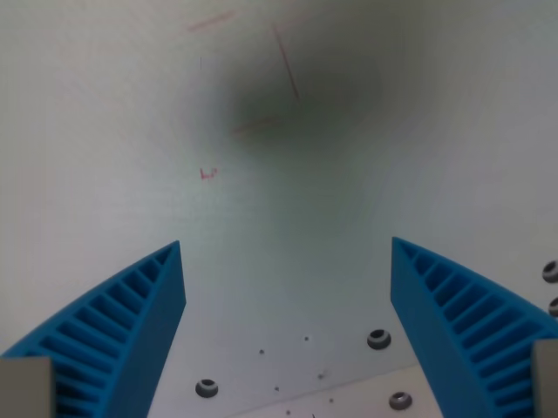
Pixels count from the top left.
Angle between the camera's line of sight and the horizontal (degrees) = 70 degrees
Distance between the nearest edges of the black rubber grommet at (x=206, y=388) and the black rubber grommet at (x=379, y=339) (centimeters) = 12.0 centimeters
